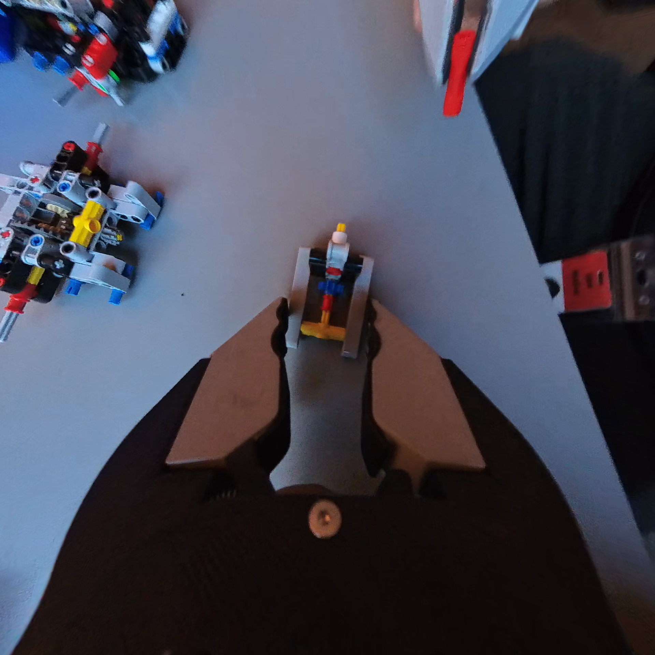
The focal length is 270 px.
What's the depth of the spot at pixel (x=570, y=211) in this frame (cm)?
approximately 27.5 cm
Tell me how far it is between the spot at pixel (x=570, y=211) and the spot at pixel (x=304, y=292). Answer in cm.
approximately 30.2 cm
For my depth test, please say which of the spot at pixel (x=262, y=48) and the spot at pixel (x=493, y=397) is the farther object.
the spot at pixel (x=262, y=48)
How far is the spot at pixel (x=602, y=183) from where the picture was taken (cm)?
approximately 26.8 cm
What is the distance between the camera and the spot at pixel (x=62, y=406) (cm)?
approximately 14.8 cm
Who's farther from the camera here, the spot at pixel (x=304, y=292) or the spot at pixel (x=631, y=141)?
the spot at pixel (x=631, y=141)
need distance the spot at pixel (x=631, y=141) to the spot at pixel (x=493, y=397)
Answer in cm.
approximately 32.4 cm
